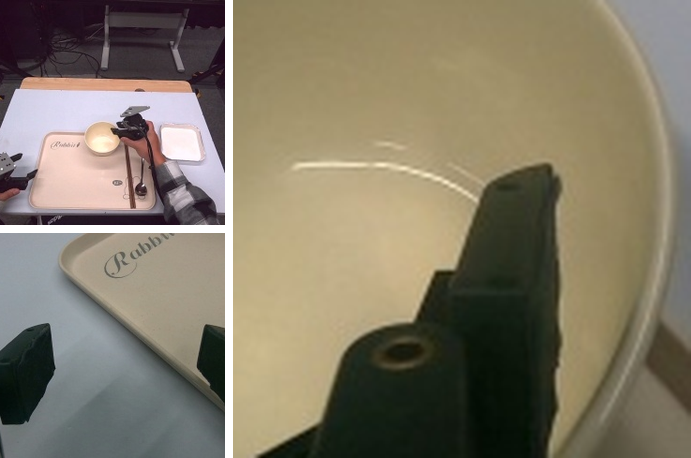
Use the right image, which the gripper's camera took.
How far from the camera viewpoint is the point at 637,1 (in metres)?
0.201

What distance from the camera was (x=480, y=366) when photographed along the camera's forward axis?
73 mm

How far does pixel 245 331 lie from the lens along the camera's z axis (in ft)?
0.547

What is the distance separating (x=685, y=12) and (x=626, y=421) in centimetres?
11.2

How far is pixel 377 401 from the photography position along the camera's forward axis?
0.064 m

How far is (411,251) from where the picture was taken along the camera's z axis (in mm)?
170

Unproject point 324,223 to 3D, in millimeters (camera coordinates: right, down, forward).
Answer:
(-30, -1, 176)

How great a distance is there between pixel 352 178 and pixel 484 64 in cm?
4.5

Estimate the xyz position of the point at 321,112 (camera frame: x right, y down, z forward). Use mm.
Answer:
(-30, -26, 175)

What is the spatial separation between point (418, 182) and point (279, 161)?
3.1cm

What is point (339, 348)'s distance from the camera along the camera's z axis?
0.164 meters

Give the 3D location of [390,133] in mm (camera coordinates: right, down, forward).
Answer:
(-15, -22, 175)

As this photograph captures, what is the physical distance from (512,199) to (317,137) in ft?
0.317

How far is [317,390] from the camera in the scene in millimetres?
157

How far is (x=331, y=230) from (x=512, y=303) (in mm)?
109

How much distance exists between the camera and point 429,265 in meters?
0.168

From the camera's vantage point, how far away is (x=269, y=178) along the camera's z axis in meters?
0.179
